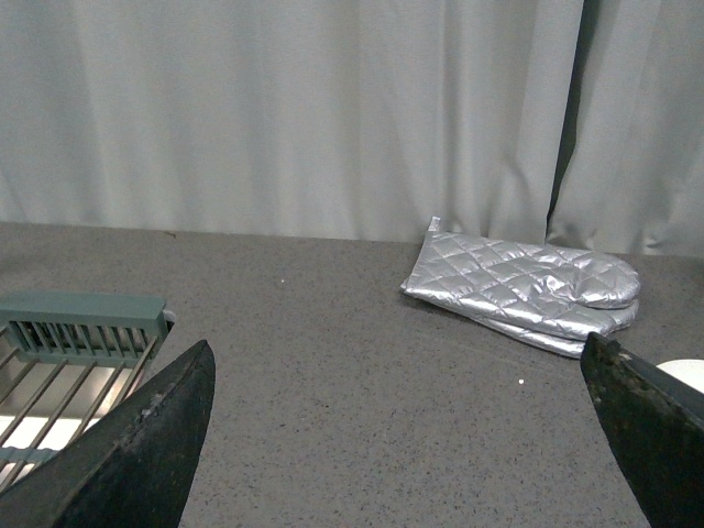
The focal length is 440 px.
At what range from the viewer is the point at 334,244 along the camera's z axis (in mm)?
651

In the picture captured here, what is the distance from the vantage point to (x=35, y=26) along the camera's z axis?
527 millimetres

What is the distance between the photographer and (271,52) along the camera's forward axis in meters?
0.526

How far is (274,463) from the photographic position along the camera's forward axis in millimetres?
354

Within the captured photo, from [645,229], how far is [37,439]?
0.789m

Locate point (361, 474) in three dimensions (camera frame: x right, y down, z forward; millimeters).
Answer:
(8, 163, 349)

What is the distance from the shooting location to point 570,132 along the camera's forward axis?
55.5cm

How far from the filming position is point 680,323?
1.722 feet

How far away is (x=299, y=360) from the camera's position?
45.2 centimetres

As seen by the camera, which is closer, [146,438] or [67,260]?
[146,438]

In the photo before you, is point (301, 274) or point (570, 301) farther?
point (301, 274)

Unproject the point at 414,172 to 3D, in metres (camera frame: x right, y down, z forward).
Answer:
(0.084, -0.132, 0.593)

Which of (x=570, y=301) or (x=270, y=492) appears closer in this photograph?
(x=270, y=492)

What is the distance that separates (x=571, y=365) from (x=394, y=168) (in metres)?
0.324

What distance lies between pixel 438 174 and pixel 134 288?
423 millimetres

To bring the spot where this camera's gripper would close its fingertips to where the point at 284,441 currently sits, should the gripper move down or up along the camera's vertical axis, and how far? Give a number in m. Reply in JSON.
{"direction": "down", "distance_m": 0.127}

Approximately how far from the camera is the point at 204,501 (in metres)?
0.328

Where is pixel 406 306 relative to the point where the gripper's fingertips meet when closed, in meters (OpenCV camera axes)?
(0.056, 0.025, 0.430)

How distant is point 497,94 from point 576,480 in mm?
429

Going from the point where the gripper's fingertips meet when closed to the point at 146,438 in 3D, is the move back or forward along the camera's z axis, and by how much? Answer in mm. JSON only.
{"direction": "back", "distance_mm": 31}

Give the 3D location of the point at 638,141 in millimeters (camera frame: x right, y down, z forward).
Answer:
(374, -168, 567)

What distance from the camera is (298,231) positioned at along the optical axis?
65.8cm

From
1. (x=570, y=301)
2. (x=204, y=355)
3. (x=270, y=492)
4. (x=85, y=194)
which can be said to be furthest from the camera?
(x=85, y=194)

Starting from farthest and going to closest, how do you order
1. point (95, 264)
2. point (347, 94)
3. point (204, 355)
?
point (95, 264)
point (347, 94)
point (204, 355)

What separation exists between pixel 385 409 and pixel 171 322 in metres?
0.267

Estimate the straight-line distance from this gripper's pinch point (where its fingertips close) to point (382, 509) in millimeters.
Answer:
275

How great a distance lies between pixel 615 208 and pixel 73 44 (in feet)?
2.452
